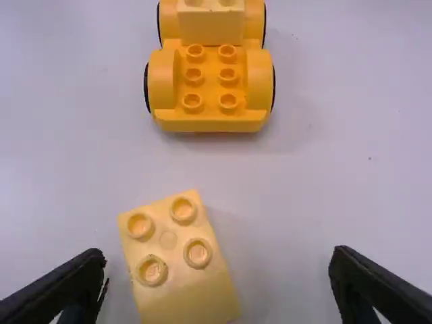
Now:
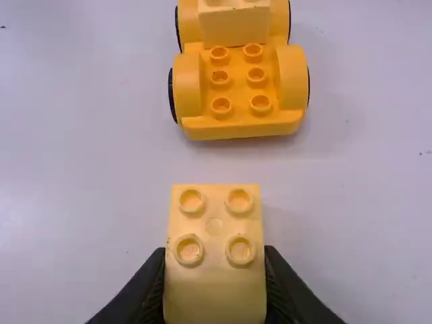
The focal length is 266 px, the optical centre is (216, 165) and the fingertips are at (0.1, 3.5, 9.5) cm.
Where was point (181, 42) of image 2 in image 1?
[161, 38]
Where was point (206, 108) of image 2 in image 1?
[178, 102]
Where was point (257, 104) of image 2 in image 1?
[225, 102]
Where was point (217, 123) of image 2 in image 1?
[187, 117]
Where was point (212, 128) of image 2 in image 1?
[182, 121]
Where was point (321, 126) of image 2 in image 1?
[285, 127]
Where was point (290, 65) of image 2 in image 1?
[257, 67]
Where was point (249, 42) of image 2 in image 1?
[224, 43]
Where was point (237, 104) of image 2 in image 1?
[208, 101]
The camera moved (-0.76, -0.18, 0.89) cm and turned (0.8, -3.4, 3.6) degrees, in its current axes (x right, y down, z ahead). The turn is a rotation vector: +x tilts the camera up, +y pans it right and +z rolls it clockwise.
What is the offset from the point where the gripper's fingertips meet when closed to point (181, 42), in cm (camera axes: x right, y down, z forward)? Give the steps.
Same point in image 1: (161, 38)
Lens distortion: small
With the camera's turn undone = (161, 38) rotated by (-0.8, 3.4, -3.6) degrees = (170, 47)
Parallax in x = 170 - 181 = -11 px
Pixels from centre = 170 - 216 = -46 px
Depth = (focal length * move right - pixels from centre * move ahead) / parallax = (266 * (-0.76) - (-46) * 0.89) / (-11) = (-202.16 - (-40.94)) / (-11) = -161.22 / (-11) = 14.7 cm
Right of the camera = (x - centre x) * depth / focal length = (181 - 216) * 14.7 / 266 = -1.9 cm
Down from the camera = (y - centre y) * depth / focal length = (42 - 165) * 14.7 / 266 = -6.8 cm
Offset = (right, down, depth) - fingertips = (-1.9, -6.8, 14.7) - (0.1, 3.5, 9.5) = (-2.0, -10.3, 5.2) cm
Would the fingertips close on that exact spot? no
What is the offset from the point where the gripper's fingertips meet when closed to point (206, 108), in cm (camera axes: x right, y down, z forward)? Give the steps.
Same point in image 1: (178, 102)
Lens distortion: small
With the camera's turn undone = (178, 102) rotated by (-0.8, 3.4, -3.6) degrees = (190, 108)
Parallax in x = 190 - 206 = -16 px
Pixels from centre = 190 - 216 = -26 px
Depth = (focal length * move right - pixels from centre * move ahead) / parallax = (266 * (-0.76) - (-26) * 0.89) / (-16) = (-202.16 - (-23.14)) / (-16) = -179.02 / (-16) = 11.2 cm
Right of the camera = (x - centre x) * depth / focal length = (206 - 216) * 11.2 / 266 = -0.4 cm
Down from the camera = (y - centre y) * depth / focal length = (108 - 165) * 11.2 / 266 = -2.4 cm
Offset = (right, down, depth) - fingertips = (-0.4, -2.4, 11.2) - (0.1, 3.5, 9.5) = (-0.5, -5.9, 1.7) cm
Would the fingertips close on that exact spot? no
